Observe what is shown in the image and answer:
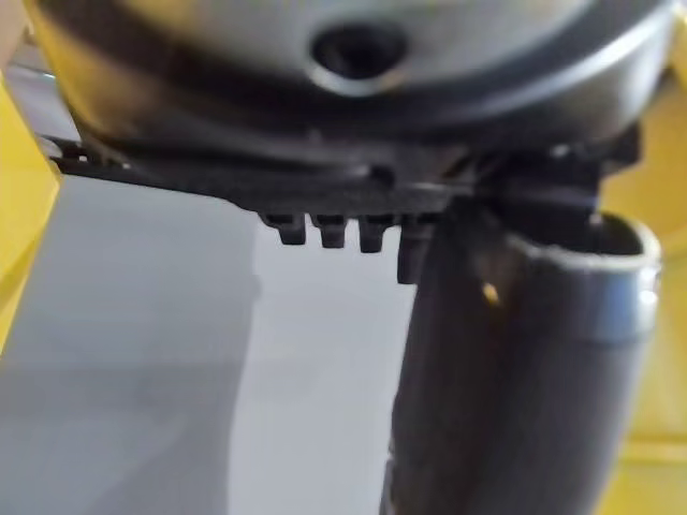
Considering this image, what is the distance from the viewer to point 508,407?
49 mm

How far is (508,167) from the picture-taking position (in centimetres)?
5.3

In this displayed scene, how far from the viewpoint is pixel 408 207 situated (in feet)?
0.232

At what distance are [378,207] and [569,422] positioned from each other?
0.168 ft

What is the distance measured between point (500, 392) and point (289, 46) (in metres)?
0.057

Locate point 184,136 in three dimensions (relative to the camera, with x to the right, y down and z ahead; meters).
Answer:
(-0.027, -0.021, 0.050)

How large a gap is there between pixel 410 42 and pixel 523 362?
0.151ft

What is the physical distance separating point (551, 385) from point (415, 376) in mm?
24

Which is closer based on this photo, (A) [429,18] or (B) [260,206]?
(A) [429,18]

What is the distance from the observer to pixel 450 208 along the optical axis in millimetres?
57

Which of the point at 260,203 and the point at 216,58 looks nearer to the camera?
the point at 216,58

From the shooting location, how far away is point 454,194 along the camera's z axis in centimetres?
5.8

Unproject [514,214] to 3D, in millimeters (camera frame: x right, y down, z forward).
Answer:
(24, -10, 51)

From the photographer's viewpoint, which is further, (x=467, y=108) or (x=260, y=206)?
(x=260, y=206)

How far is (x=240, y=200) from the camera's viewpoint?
0.067 meters

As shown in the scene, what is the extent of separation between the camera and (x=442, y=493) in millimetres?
61

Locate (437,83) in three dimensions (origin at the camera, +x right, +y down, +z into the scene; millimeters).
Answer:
(11, -27, 45)

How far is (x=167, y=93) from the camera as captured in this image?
0.149 ft

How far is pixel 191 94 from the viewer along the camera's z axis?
4.6cm

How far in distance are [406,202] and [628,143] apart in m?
0.037

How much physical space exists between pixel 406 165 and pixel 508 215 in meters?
0.018
